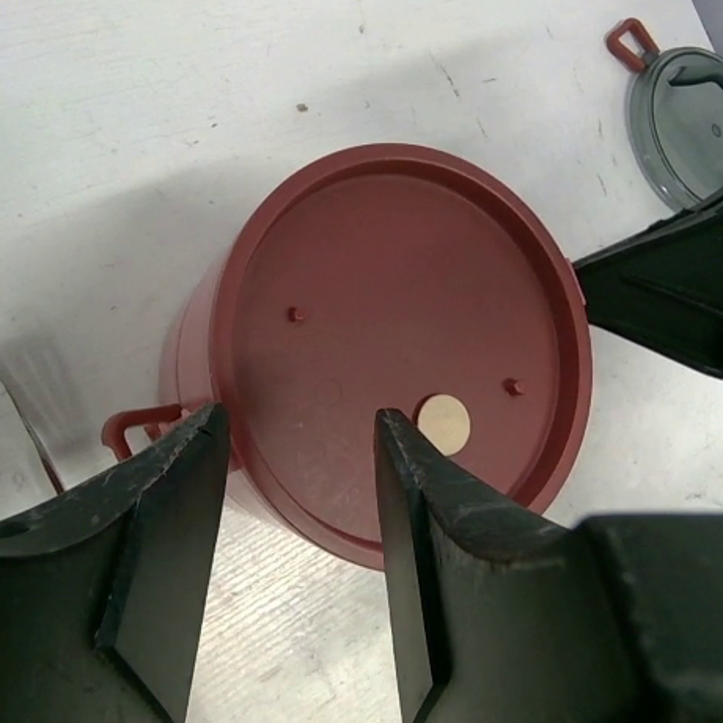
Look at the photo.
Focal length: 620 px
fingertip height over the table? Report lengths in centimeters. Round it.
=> 17
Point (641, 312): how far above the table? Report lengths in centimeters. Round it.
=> 13
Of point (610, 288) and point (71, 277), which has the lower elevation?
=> point (71, 277)
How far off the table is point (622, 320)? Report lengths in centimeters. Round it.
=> 12
